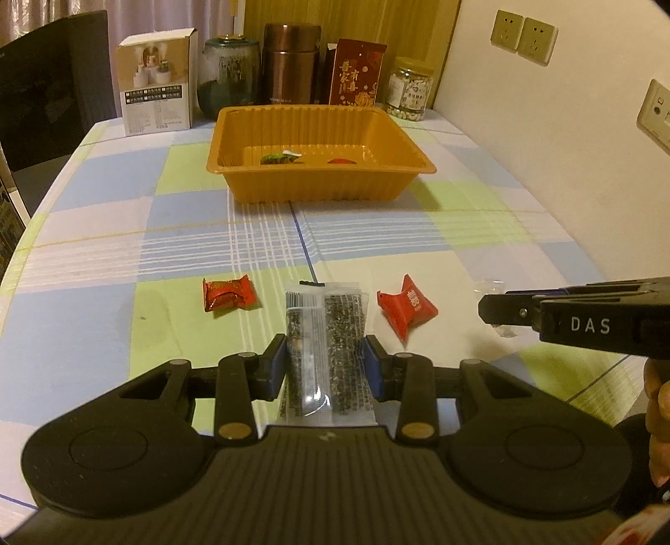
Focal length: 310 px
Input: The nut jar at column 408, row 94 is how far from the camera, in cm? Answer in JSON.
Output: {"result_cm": 60.7}
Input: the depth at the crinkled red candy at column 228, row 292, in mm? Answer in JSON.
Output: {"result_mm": 260}
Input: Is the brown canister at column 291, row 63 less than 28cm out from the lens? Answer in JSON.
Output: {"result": false}
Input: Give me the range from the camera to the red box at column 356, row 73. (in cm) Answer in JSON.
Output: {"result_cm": 55.1}
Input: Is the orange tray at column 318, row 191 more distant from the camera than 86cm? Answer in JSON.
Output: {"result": false}
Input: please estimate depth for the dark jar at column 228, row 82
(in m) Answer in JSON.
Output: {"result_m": 0.480}
